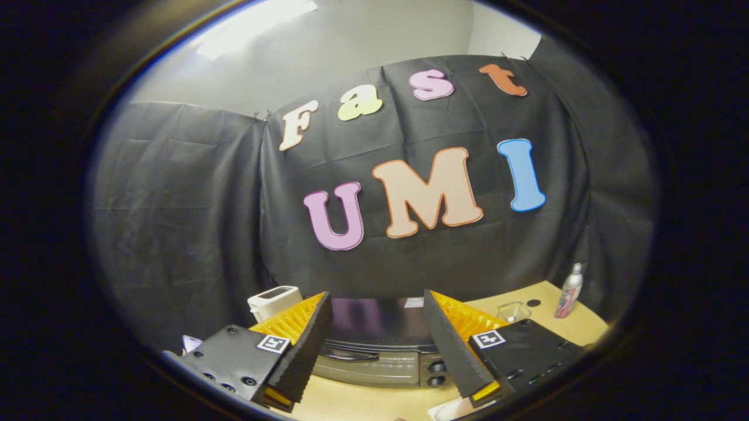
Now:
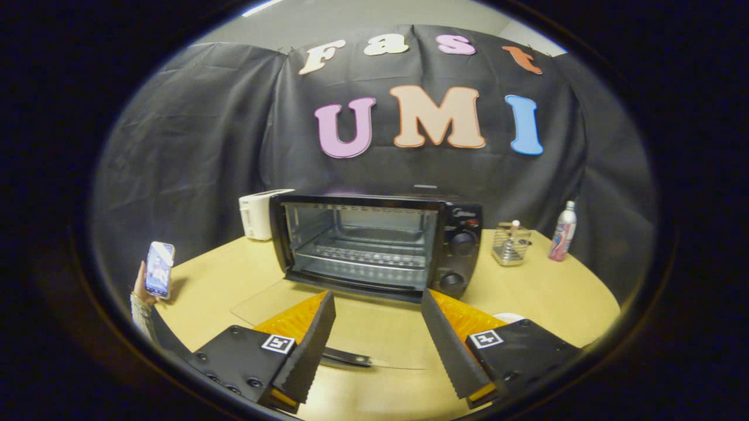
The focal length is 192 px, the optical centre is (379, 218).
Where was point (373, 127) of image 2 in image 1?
[363, 218]
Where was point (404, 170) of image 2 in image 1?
[402, 258]
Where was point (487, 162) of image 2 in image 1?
[487, 233]
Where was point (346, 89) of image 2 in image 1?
[329, 171]
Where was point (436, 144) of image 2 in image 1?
[431, 228]
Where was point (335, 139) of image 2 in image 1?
[328, 231]
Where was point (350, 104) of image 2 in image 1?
[335, 191]
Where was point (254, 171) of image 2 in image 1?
[257, 260]
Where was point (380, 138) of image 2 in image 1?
[372, 229]
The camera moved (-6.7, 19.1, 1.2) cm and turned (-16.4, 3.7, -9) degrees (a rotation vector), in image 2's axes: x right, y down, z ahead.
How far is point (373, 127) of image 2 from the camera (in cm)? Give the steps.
Match in image 1: (363, 218)
Lens distortion: too large to triangulate
Depth ≈ 70.4 cm
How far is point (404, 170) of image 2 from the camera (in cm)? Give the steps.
Match in image 1: (402, 258)
Lens distortion: too large to triangulate
Depth ≈ 72.6 cm
